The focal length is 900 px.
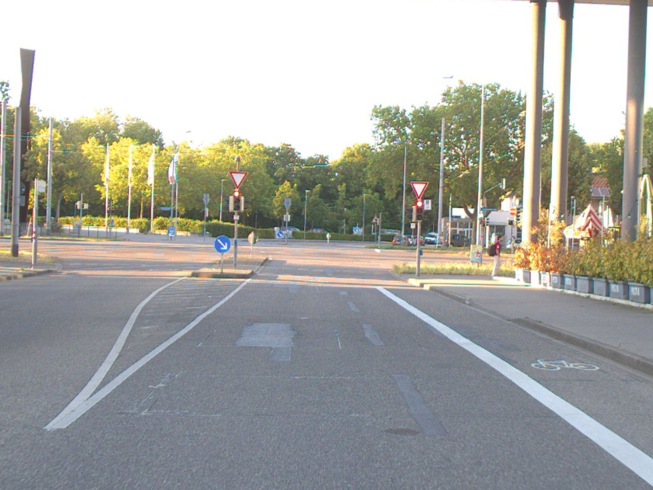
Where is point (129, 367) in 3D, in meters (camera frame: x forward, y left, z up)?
(10.27, 2.23, -1.31)

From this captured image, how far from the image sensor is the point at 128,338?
520 inches

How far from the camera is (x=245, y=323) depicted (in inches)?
628

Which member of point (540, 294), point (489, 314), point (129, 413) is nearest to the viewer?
point (129, 413)

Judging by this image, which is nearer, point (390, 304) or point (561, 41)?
point (390, 304)

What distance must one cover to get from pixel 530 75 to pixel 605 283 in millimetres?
13198

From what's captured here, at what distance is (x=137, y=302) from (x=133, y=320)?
3907mm

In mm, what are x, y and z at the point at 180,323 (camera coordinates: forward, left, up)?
(15479, 2494, -1281)

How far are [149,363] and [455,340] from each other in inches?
196

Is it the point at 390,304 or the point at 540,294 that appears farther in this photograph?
the point at 540,294

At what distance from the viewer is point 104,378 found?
31.0 feet

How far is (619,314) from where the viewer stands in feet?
59.0

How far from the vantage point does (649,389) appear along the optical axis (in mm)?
9115

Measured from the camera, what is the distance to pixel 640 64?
30.2m

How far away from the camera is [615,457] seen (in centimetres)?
625

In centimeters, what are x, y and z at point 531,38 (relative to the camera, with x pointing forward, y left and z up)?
(3383, -775, 742)

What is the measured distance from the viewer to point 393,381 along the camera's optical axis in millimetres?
9471

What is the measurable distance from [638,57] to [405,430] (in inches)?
1031

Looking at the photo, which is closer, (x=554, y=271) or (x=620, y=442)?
(x=620, y=442)

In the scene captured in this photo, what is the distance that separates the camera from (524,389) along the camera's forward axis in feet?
30.0

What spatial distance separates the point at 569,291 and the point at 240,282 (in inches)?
400

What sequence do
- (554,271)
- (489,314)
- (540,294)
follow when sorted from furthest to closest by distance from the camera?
(554,271) → (540,294) → (489,314)

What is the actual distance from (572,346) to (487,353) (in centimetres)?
174
